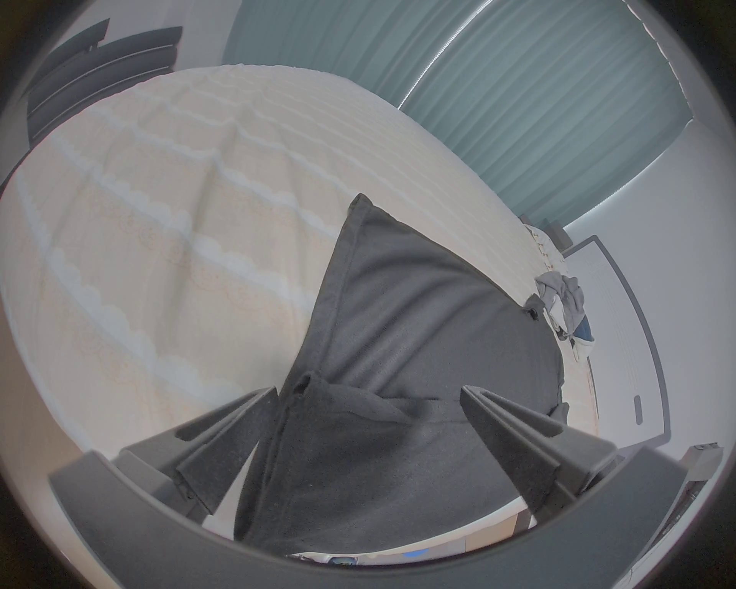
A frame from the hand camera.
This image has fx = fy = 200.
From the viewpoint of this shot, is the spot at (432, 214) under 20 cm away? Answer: No.
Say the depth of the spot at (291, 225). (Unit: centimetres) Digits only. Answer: 15.6
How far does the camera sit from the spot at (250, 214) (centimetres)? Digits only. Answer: 14.0
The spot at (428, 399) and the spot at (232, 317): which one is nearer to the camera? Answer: spot at (232, 317)
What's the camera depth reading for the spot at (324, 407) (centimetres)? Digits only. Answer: 10.6
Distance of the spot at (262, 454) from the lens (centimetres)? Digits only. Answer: 8.0
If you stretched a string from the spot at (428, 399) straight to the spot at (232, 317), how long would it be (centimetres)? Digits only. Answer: 15.2
